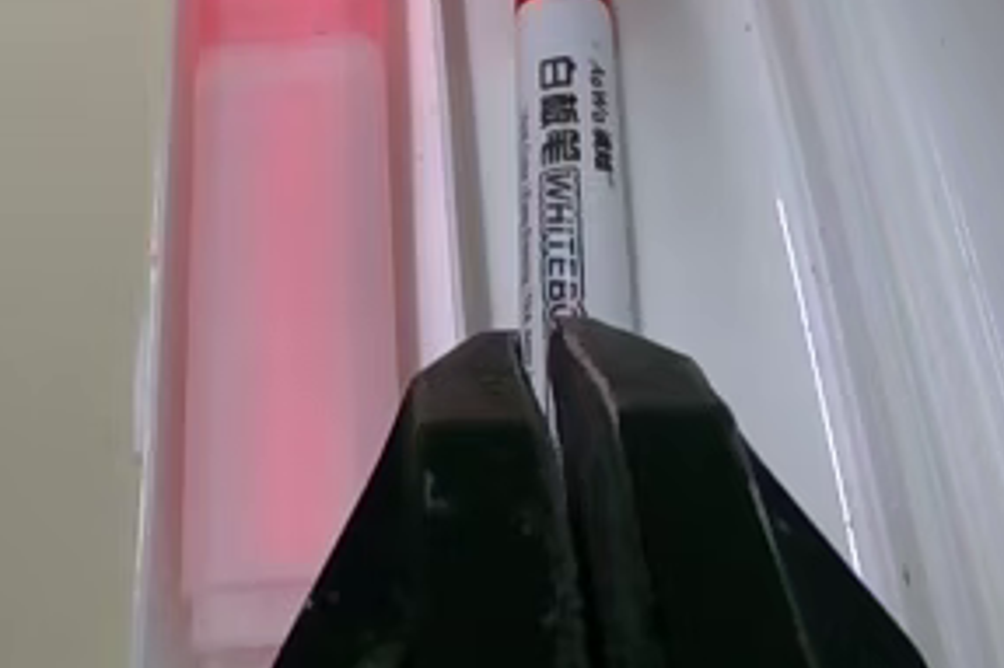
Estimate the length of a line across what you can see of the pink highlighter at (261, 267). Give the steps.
True size: about 2.6 cm
Edges: (190, 267), (393, 267)
Size in the image = 393 - 190 = 203 px
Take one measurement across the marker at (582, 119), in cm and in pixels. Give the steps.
True size: about 1.3 cm
Edges: (517, 121), (619, 119)
Size in the image = sqrt((619 - 517)^2 + (121 - 119)^2) = 102 px
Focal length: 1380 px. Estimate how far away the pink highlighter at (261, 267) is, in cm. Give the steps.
Distance from the camera = focal length * true size / size in the image = 1380 * 2.6 / 203 = 17.7 cm
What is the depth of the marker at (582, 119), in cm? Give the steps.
Distance from the camera = focal length * true size / size in the image = 1380 * 1.3 / 102 = 17.6 cm
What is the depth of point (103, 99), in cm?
22.8
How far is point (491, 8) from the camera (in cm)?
21.0
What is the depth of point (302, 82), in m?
0.188
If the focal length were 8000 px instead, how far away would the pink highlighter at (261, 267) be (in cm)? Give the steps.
Distance from the camera = focal length * true size / size in the image = 8000 * 2.6 / 203 = 102.5 cm
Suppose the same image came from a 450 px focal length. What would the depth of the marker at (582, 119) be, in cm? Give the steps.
Distance from the camera = focal length * true size / size in the image = 450 * 1.3 / 102 = 5.7 cm
